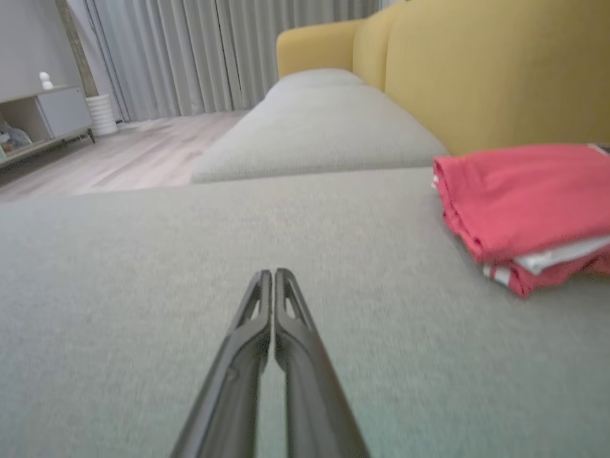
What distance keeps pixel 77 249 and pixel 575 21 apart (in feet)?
2.324

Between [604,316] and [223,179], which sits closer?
[604,316]

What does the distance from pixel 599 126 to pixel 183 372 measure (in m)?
0.690

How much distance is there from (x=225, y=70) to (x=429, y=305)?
3.751m

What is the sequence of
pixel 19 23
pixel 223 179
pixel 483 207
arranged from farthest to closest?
pixel 19 23 → pixel 223 179 → pixel 483 207

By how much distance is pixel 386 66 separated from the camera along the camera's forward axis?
146.3cm

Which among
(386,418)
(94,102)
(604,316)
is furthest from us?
(94,102)

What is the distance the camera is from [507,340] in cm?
18.6

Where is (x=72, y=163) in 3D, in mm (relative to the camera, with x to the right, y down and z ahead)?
(-1708, -487, 2144)

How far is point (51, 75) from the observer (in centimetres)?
252.7

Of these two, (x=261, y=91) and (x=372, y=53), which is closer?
(x=372, y=53)

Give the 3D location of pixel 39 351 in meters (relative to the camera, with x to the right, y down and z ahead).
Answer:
(-0.180, 0.083, 0.185)

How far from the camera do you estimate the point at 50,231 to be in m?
0.332

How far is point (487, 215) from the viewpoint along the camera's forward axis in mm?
249

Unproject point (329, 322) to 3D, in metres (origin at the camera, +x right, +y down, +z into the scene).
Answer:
(0.015, 0.060, 0.199)

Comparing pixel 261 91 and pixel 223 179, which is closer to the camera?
pixel 223 179

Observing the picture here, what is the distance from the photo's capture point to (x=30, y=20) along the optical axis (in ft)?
7.679

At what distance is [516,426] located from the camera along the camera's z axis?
14.8cm

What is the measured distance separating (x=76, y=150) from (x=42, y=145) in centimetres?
44.2

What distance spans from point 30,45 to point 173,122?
1.286 meters

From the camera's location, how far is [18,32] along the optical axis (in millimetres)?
2230

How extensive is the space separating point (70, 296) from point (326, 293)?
20.4 centimetres

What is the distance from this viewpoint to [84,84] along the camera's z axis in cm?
284.5
